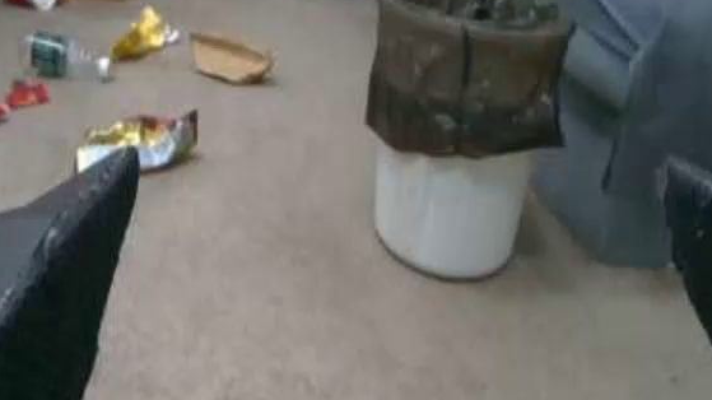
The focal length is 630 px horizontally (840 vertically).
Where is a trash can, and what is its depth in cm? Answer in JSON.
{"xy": [470, 55], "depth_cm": 70.2}
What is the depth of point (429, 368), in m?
0.668
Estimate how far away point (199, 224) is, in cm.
83.8
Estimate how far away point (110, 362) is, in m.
0.618
